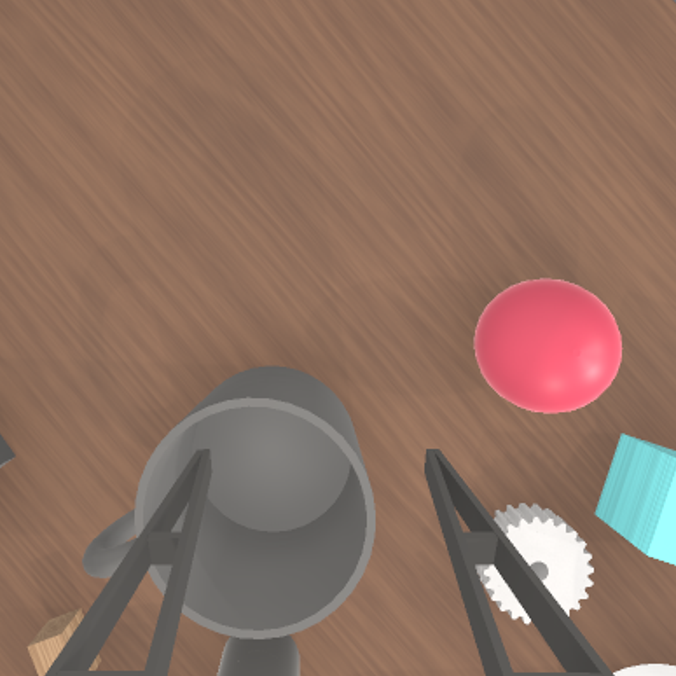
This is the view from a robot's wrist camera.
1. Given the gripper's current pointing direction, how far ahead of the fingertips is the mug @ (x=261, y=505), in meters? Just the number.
0.084
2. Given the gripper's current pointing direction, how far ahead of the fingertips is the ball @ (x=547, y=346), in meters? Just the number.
0.065
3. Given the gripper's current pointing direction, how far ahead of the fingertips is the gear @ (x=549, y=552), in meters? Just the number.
0.064
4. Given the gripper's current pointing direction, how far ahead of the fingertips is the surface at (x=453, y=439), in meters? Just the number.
0.098
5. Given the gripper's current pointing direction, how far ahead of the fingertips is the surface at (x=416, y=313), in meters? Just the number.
0.121
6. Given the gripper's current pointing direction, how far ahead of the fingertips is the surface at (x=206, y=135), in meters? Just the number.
0.156
